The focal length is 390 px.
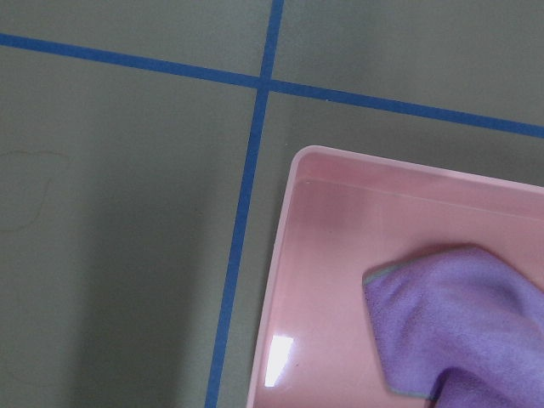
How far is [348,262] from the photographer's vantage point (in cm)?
34.6

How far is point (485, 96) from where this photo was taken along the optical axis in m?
0.352

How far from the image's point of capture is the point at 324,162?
0.906ft

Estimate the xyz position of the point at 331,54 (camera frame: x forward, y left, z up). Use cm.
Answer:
(34.8, -5.2, 13.1)

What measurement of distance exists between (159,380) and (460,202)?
303mm

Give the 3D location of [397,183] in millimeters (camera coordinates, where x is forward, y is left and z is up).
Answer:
(303, -96, 15)

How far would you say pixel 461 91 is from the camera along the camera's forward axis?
13.84 inches

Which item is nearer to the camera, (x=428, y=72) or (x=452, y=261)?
(x=452, y=261)

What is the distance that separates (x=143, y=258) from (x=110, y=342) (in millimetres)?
77

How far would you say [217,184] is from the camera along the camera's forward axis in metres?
0.343

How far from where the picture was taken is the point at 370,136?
34.8cm

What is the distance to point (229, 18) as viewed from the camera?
0.345 m

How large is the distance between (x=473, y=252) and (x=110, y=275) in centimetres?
31.3

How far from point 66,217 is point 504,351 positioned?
0.357 m

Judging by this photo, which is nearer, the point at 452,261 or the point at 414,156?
the point at 452,261

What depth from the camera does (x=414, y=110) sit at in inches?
13.77

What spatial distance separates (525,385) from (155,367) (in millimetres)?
281

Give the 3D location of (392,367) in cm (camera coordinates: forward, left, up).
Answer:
(33.3, -10.1, -14.0)

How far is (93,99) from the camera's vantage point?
340mm

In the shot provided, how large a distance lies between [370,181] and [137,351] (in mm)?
245
